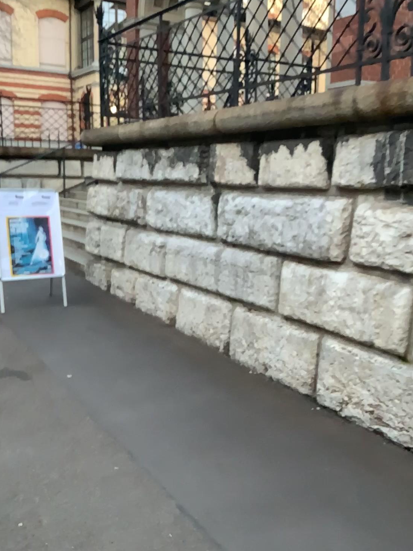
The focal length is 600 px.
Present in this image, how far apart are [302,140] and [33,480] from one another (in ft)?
8.70

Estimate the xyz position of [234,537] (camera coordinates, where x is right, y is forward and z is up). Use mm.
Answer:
(113, 2471, -1063)

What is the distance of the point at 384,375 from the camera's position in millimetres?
3381

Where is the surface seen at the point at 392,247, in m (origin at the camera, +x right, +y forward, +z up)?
(1.03, 3.33, 0.15)

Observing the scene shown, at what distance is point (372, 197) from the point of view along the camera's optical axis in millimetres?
3468

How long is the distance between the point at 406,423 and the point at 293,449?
62 cm

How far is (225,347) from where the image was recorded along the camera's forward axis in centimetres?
477

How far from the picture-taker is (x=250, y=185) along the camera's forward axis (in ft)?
14.7

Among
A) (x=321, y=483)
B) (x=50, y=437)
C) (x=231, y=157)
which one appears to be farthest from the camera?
(x=231, y=157)

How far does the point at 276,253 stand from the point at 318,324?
637 millimetres

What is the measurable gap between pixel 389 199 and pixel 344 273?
542 mm

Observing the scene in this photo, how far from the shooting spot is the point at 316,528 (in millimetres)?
2523

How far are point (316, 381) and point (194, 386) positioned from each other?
0.82 meters

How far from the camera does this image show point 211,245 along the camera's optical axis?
488 centimetres

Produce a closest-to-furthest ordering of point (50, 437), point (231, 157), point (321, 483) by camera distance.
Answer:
point (321, 483), point (50, 437), point (231, 157)

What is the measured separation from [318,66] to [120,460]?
265cm

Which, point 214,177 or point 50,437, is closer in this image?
point 50,437

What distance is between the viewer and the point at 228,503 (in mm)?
2719

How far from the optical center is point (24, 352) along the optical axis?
449 cm

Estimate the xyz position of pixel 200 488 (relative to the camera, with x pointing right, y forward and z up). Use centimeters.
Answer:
(-3, 283, -99)

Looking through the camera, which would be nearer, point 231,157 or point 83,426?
point 83,426

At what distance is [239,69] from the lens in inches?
185
